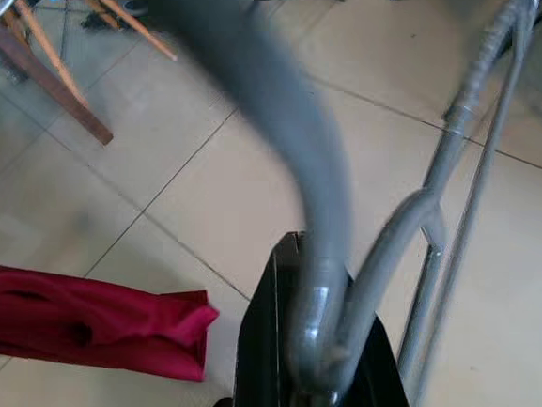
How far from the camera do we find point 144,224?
97.5cm

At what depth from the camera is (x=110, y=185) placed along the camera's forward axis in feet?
3.541

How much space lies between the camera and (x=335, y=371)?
65mm

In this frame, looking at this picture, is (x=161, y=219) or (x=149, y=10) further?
(x=161, y=219)

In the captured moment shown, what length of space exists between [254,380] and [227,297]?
0.774 meters

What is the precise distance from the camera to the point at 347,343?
6.8cm

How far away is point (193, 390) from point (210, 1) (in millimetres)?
817

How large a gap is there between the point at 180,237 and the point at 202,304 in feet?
0.575

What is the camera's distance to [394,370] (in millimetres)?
70

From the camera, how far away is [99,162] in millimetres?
1107

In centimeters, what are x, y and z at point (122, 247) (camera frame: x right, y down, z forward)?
(-37.6, 11.2, 97.4)

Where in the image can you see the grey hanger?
(320, 253)

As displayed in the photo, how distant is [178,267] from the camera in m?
0.894

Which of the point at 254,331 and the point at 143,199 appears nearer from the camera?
the point at 254,331

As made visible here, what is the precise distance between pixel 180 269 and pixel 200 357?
0.216m

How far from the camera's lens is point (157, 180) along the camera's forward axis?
3.254 ft

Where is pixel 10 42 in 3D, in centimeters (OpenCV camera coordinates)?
(-57.4, -35.5, 83.4)
